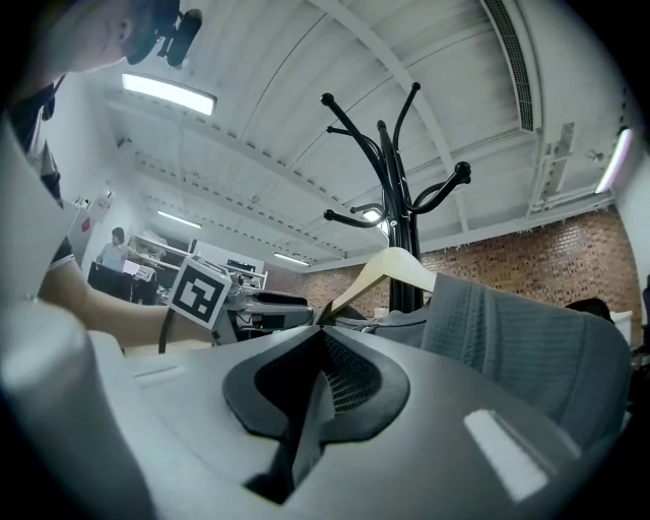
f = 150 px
Pick the farther one: the rack at (391, 174) or the spot at (290, 193).
1) the rack at (391, 174) 2) the spot at (290, 193)
Answer: 2)
How far off is the spot at (313, 167) from whoever took this picture?
1) 186 cm 2) 109 cm
Answer: 1)
Where along the depth axis is the spot at (325, 184), counting from the camera?
1) 213 cm 2) 111 cm
Answer: 1)
From where the camera sits, does the spot at (397, 200) lie nearer than the spot at (371, 299)?
1) Yes 2) No
Answer: 1)
Can you tell if the spot at (395, 174) is closer to the camera than the spot at (213, 255)?
1) Yes 2) No
Answer: 1)
Based on this photo, what's the distance between the rack at (391, 174) and the spot at (325, 184)?
1) 445 cm 2) 206 cm
Answer: 2)
Any idea how far the spot at (371, 299) is from the spot at (313, 167)?
1) 602 cm 2) 300 cm 3) 150 cm
Answer: 2)
